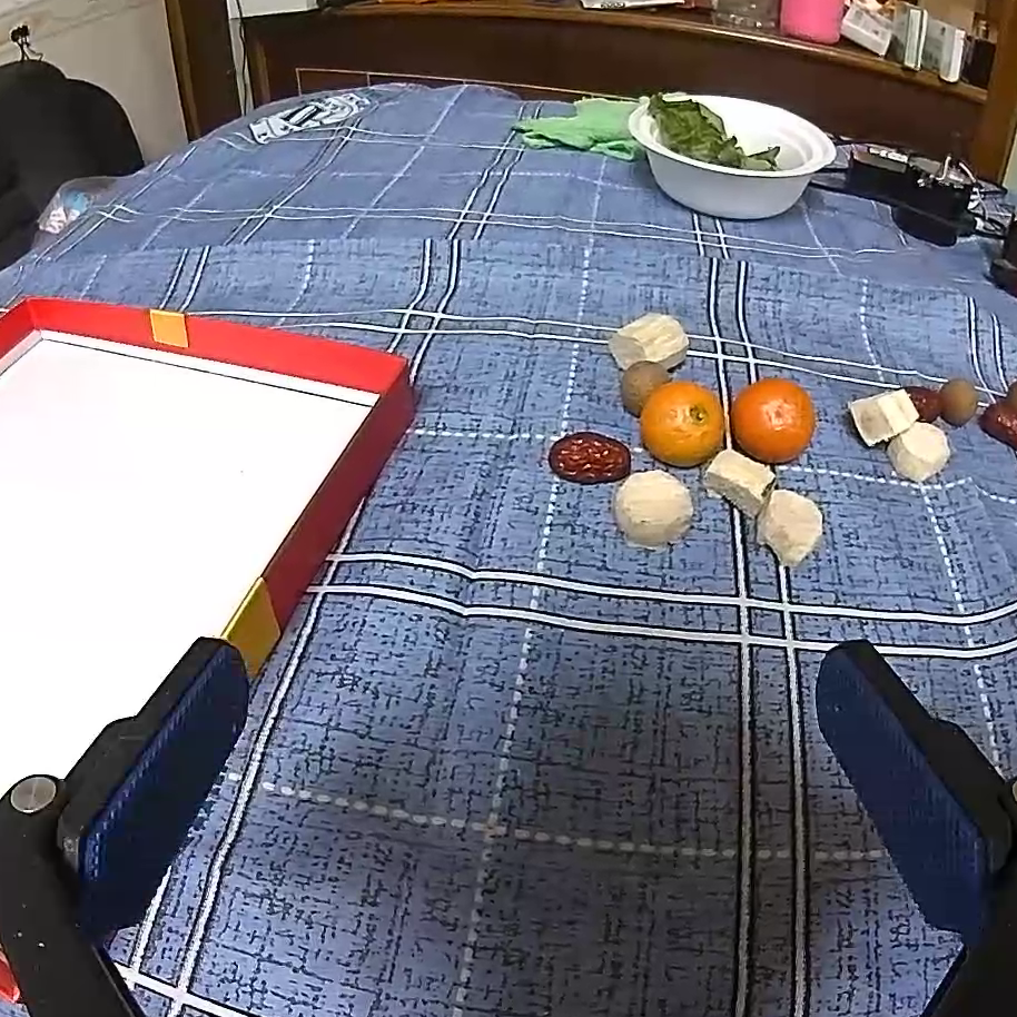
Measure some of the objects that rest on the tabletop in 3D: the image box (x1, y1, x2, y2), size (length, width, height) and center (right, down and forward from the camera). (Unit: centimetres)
white cube snack: [613, 471, 694, 547]; [2.5, 2.2, 1.8]; [4.9, 0.3, 23.3] cm
white cube snack: [704, 448, 776, 519]; [2.4, 1.4, 1.8]; [8.3, -0.6, 24.1] cm

